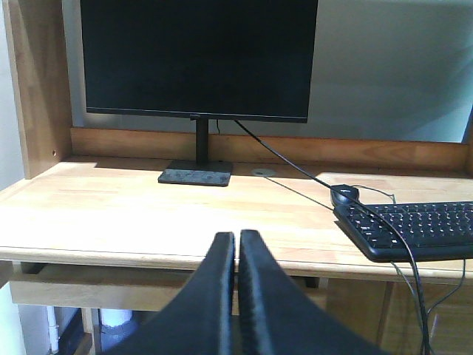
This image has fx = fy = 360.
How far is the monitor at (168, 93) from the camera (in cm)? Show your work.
Actual span ~ 53.4 cm
Edge pixels: (86, 93), (310, 93)
Span in the image = 310 - 86 = 224 px
Depth = focal length * actual span / span in the image = 360 * 53.4 / 224 = 85.8 cm
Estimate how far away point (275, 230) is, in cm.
68.5
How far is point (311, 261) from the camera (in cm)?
59.5
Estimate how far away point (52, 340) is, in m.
1.138
